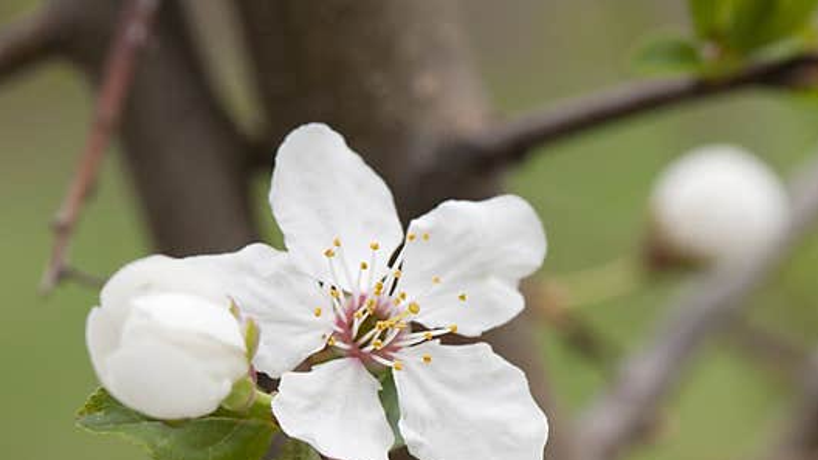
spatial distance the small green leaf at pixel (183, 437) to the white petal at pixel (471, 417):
2.1 cm
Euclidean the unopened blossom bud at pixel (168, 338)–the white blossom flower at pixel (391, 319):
2.3 cm
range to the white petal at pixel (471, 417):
16.2 cm
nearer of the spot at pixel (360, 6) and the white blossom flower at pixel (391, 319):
the white blossom flower at pixel (391, 319)
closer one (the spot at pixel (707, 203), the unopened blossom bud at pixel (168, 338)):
the unopened blossom bud at pixel (168, 338)
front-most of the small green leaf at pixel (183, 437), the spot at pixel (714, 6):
the small green leaf at pixel (183, 437)
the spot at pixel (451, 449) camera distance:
16.1 cm
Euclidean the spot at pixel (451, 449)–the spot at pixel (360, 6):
6.7 cm
